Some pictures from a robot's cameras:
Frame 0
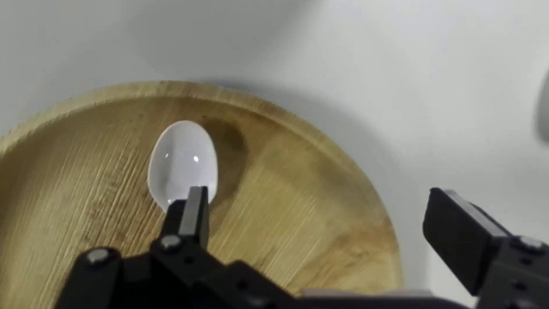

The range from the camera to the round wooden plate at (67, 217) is 21 cm.
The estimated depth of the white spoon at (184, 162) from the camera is 21 cm.
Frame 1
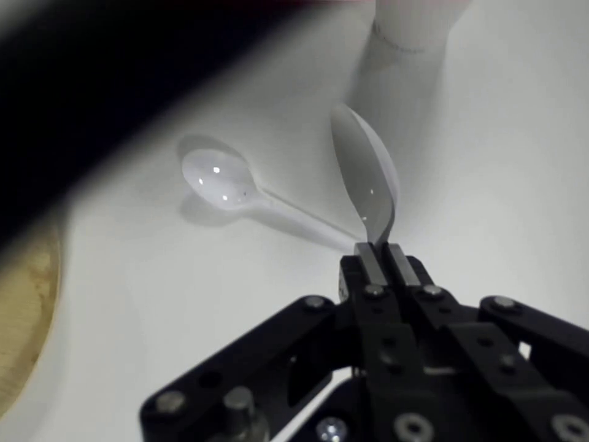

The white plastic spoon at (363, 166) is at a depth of 18 cm.
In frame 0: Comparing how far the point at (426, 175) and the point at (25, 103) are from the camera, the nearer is the point at (25, 103).
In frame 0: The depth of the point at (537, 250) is 12 cm.
